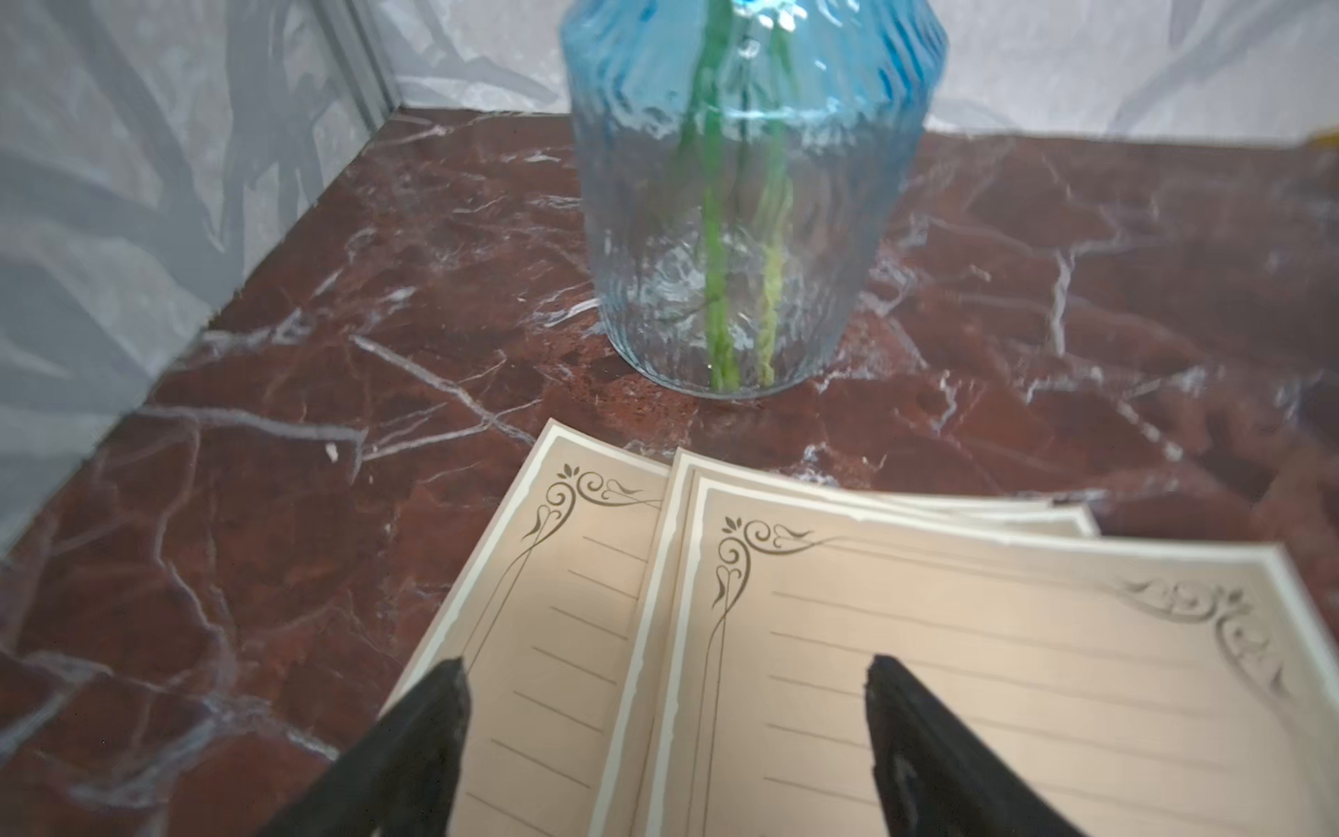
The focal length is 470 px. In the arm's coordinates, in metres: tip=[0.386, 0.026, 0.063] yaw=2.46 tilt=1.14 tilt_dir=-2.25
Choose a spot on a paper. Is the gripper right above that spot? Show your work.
Paper: at (1132, 664)
Going straight down, the gripper lands at: (668, 719)
Gap right in the image ≈ 0.141 m
Gap up in the image ≈ 0.013 m
Image right, in the arm's axes = (cos(yaw), sin(yaw)) = (cos(2.46), sin(2.46)) = (-0.777, 0.630)
Image up, in the arm's axes = (-sin(yaw), cos(yaw)) = (-0.630, -0.777)
Move = gap right × image right + gap up × image up = 0.141 × (-0.777, 0.630) + 0.013 × (-0.630, -0.777) = (-0.118, 0.079) m
Target = tip + move = (0.386, 0.026) + (-0.118, 0.079) = (0.268, 0.105) m
Distance to move = √((-0.118)² + 0.079²) = 0.142 m
Lined up (within 0.02 m)? 0.142 ≥ 0.02, so no
